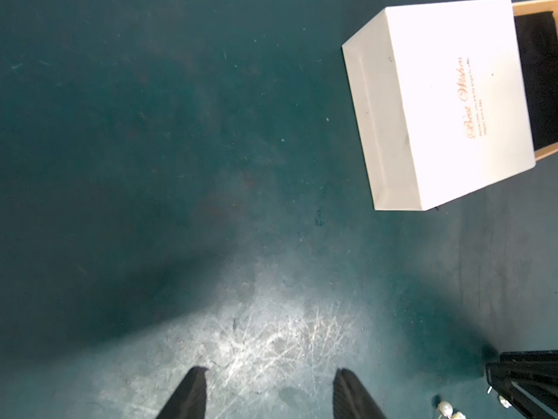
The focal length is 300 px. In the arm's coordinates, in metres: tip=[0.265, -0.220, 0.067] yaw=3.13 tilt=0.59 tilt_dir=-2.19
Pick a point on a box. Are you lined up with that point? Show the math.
Box: pixel (433, 63)
Going straight down, the gripper lands at: (229, 327)
Offset right in the picture ≈ 0.095 m
Offset up in the picture ≈ 0.122 m
Picture right, in the arm's axes = (cos(yaw), sin(yaw)) = (cos(3.13), sin(3.13)) = (-1.000, 0.012)
Picture up, in the arm's axes = (-sin(yaw), cos(yaw)) = (-0.012, -1.000)
Move = offset right × picture right + offset up × picture up = 0.095 × (-1.000, 0.012) + 0.122 × (-0.012, -1.000) = (-0.096, -0.121) m
Goal = tip + move = (0.265, -0.220) + (-0.096, -0.121) = (0.169, -0.341) m
Length of the move = √((-0.096)² + (-0.121)²) = 0.154 m
Lined up (within 0.02 m)? 0.154 ≥ 0.02, so no
